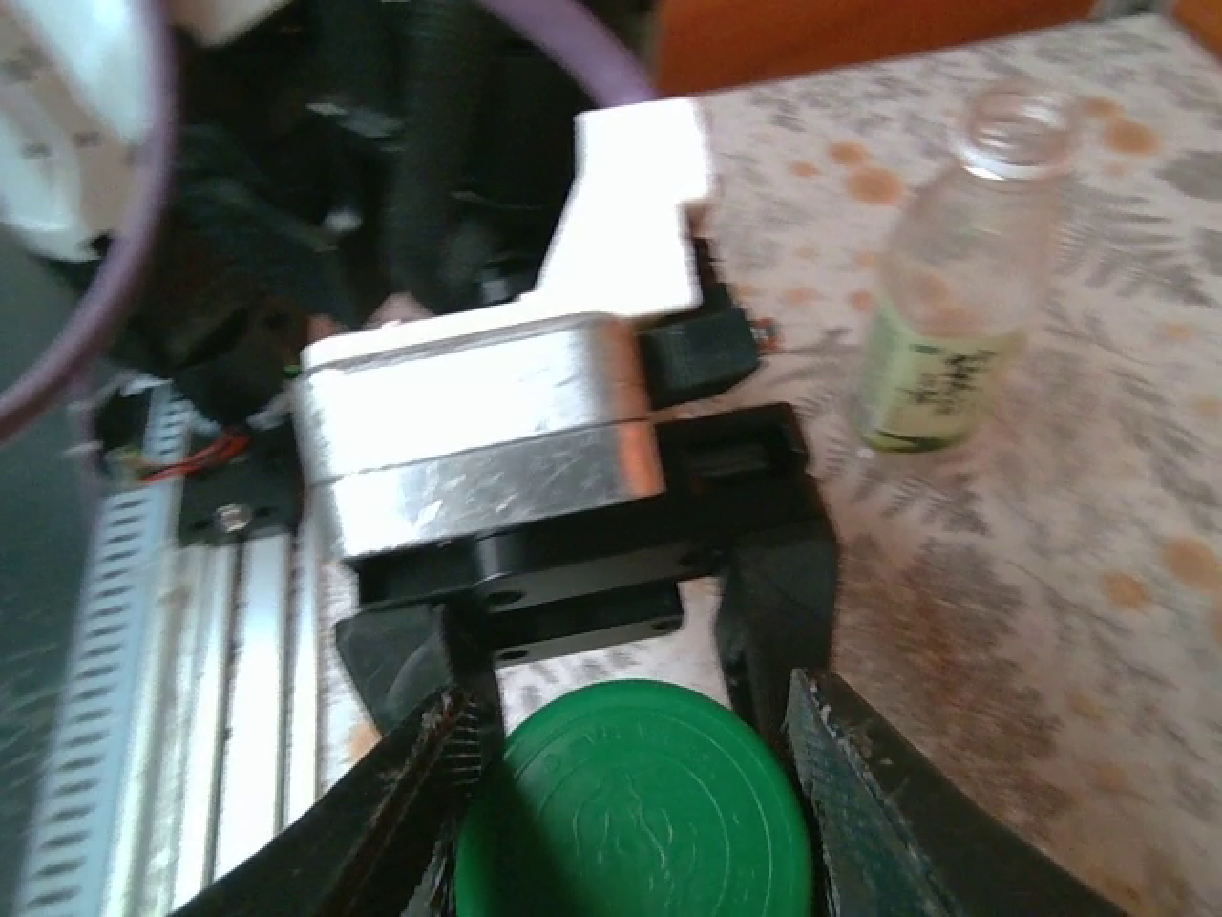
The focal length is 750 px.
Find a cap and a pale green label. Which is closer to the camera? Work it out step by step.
Cap: at (638, 801), depth ≈ 8.5 cm
Pale green label: at (927, 386), depth ≈ 33.1 cm
Depths: 8.5 < 33.1
Closer: cap
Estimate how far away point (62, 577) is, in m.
0.402
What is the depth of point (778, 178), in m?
0.547
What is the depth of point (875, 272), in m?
0.488
